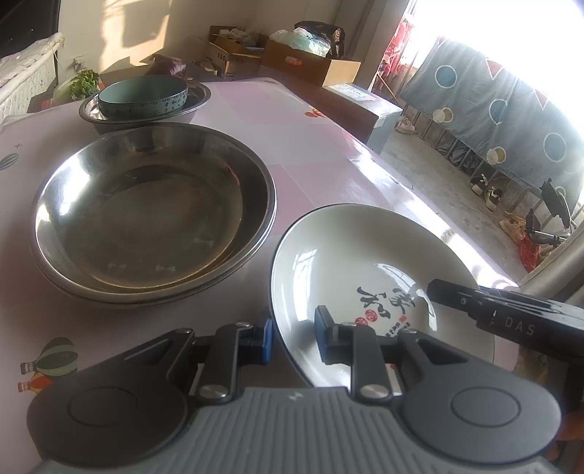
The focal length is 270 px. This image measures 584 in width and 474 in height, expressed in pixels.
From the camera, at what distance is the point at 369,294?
193mm

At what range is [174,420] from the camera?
46 mm

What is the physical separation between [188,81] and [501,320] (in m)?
0.427

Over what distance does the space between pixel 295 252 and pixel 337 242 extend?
0.133 ft

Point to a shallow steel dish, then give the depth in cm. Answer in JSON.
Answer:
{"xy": [197, 105], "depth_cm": 25.2}

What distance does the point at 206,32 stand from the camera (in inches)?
52.14

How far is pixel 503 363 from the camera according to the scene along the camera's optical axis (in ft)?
0.652

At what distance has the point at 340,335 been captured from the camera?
0.100 metres

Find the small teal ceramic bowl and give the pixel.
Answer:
(142,97)

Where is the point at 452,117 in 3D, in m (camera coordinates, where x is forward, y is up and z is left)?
(1.824, 1.113, -1.337)

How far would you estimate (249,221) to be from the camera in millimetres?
198

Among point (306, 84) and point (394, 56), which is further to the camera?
point (394, 56)

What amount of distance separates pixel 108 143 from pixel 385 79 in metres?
2.796

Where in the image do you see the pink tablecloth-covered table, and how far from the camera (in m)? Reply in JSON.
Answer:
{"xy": [309, 145], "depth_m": 0.347}

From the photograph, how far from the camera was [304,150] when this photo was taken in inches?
13.26

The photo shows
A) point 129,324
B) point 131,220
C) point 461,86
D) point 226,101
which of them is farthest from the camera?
point 461,86

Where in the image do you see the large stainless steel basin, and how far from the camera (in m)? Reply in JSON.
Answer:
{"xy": [153, 210], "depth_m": 0.203}

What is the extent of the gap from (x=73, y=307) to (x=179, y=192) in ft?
0.439

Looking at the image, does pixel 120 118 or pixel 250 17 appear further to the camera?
pixel 250 17

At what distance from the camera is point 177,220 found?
0.204 m

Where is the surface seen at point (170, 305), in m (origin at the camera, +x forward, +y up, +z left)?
(0.158, -0.036, 0.080)
